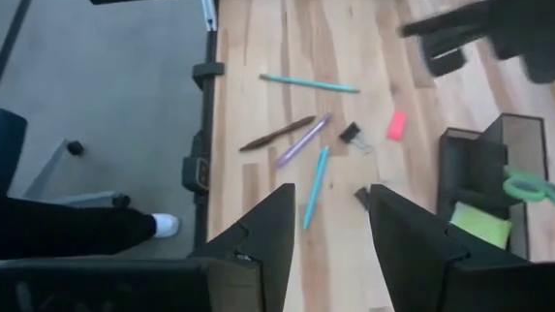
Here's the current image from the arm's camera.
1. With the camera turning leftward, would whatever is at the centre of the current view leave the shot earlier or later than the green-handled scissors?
Later.
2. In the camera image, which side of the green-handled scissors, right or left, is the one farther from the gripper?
Right.
